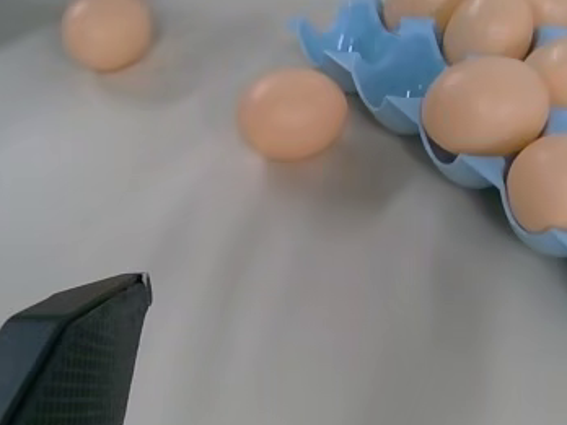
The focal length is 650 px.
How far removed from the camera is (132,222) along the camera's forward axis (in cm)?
27.9

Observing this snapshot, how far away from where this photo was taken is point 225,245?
0.27 m

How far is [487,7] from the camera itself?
0.31m

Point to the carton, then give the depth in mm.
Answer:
[359, 36], 345 mm

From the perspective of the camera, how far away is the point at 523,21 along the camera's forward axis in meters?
0.30

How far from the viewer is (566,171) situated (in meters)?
0.23

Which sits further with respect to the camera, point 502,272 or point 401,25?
point 401,25

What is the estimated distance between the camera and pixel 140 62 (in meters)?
0.37

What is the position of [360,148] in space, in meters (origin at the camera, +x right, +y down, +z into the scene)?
(0.037, -0.030, 0.305)

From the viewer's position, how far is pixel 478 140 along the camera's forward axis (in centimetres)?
25.2

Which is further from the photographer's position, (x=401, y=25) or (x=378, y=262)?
(x=401, y=25)

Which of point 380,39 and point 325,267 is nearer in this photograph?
point 325,267

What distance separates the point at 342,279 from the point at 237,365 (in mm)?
54

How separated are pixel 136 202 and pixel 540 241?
16.9 cm

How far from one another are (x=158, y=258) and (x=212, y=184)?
4.7 cm

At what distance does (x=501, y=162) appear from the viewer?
24.9cm

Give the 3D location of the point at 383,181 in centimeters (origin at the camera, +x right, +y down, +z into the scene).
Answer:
(4.5, -1.4, 28.8)

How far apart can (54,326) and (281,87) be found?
8.79 inches
